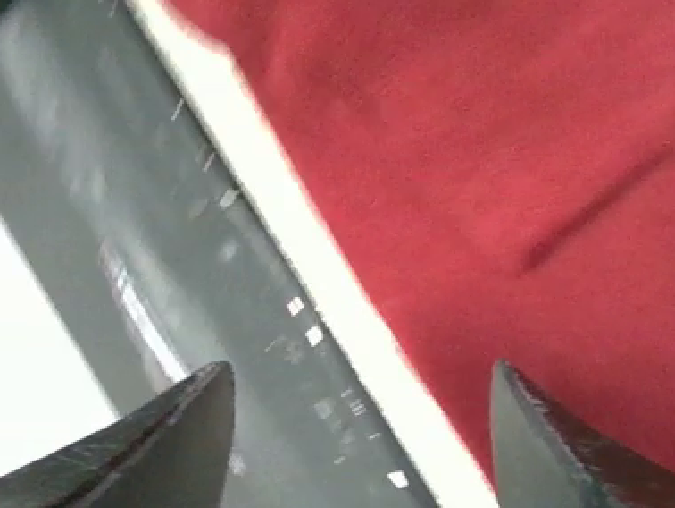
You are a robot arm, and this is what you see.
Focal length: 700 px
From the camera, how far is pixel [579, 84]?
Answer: 0.158 metres.
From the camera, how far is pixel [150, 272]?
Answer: 0.259 metres.
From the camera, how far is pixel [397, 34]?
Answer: 0.177 metres.
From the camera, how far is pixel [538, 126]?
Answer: 0.165 metres.
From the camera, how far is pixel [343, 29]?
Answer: 0.185 metres.
